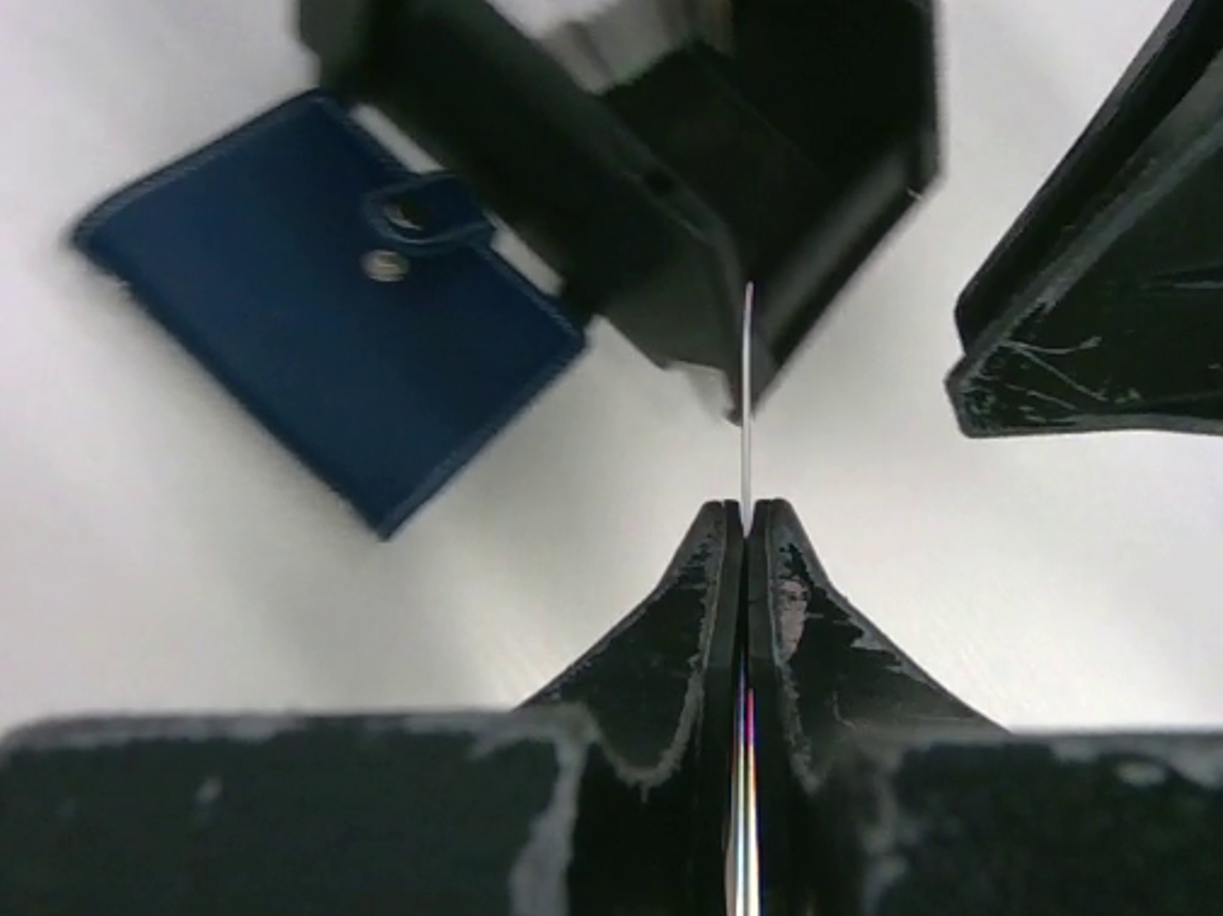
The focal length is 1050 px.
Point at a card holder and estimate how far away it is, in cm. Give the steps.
Pixel: (306, 260)
Opposite edges: (201, 148), (498, 433)
Apparent size = √((498 - 201)² + (433 - 148)²) = 412 px
Physical size ≈ 10.4 cm
Distance from the camera = focal length · physical size / apparent size = 1050 · 10.4 / 412 = 26.5 cm
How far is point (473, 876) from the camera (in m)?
0.031
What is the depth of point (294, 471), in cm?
26.0
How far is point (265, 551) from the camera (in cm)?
25.1
